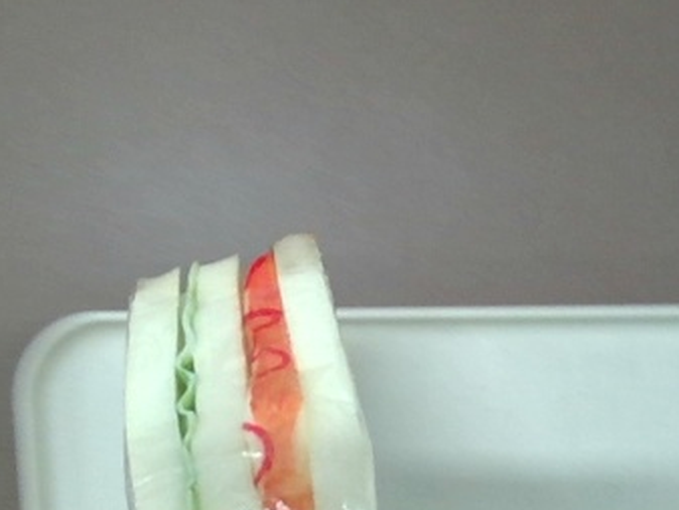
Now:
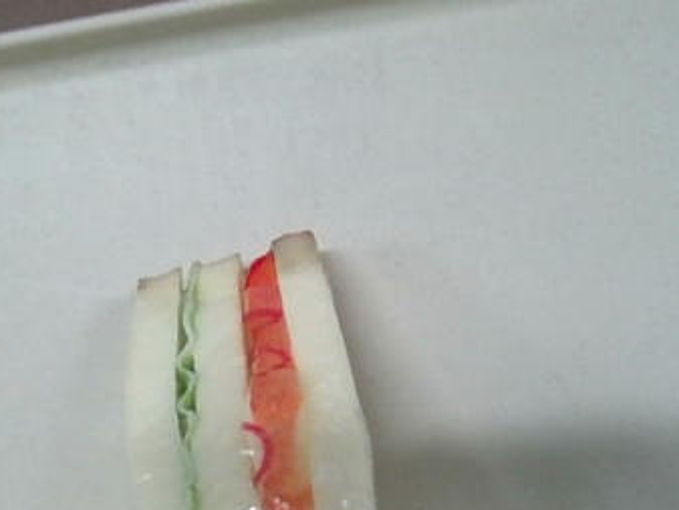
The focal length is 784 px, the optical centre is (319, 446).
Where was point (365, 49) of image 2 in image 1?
[623, 342]
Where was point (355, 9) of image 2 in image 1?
[620, 314]
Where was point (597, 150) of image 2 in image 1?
out of view
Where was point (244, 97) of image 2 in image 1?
[533, 361]
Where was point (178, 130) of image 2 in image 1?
[482, 375]
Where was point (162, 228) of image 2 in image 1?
[458, 440]
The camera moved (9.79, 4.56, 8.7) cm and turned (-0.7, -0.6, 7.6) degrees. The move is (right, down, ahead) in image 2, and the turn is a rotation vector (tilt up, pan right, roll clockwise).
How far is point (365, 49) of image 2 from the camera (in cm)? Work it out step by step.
Match in image 1: (623, 342)
Lens distortion: small
Without the rotation = (623, 342) rotated by (0.7, 0.6, -7.6) degrees = (616, 292)
Parallax in x = 616 - 365 = 251 px
Pixels from centre = 616 - 319 = 297 px
Depth = (focal length · move right - pixels from centre · move ahead) / parallax = (784 · 9.79 - 297 · 8.7) / 251 = (7675.36 - 2583.9) / 251 = 5091.46 / 251 = 20.3 cm
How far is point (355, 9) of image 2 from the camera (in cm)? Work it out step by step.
Match in image 1: (620, 314)
Lens distortion: small
Without the rotation = (620, 314) rotated by (0.7, 0.6, -7.6) degrees = (609, 264)
Parallax in y = 264 - 9 = 255 px
Pixels from centre = 264 - 446 = -182 px
Depth = (focal length · move down - pixels from centre · move ahead) / parallax = (784 · 4.56 - (-182) · 8.7) / 255 = (3575.04 - (-1583.4)) / 255 = 5158.44 / 255 = 20.2 cm
